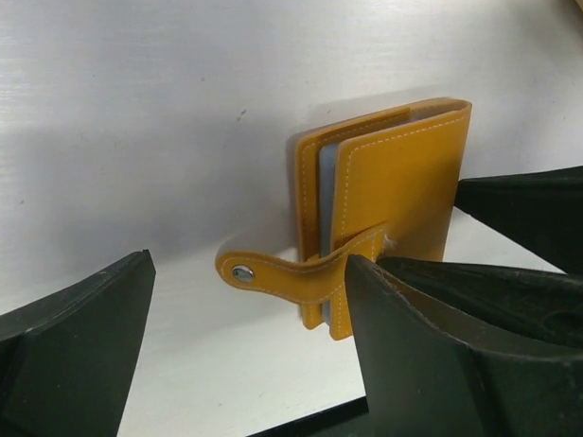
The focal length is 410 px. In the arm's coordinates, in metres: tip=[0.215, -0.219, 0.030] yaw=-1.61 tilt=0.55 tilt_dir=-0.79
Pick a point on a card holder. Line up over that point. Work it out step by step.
Card holder: pixel (397, 144)
Going straight down, the gripper lands at: (229, 228)
Offset right in the image ≈ 0.063 m
Offset up in the image ≈ 0.034 m
Image right, in the arm's axes = (cos(yaw), sin(yaw)) = (cos(-1.61), sin(-1.61)) = (-0.039, -0.999)
Image up, in the arm's axes = (-sin(yaw), cos(yaw)) = (0.999, -0.039)
Move = offset right · image right + offset up · image up = 0.063 · (-0.039, -0.999) + 0.034 · (0.999, -0.039) = (0.032, -0.064) m
Goal = tip + move = (0.215, -0.219) + (0.032, -0.064) = (0.247, -0.283) m
Length of the move = √(0.032² + (-0.064)²) = 0.072 m
Lined up before the move (within 0.02 m)? 0.072 ≥ 0.02, so no
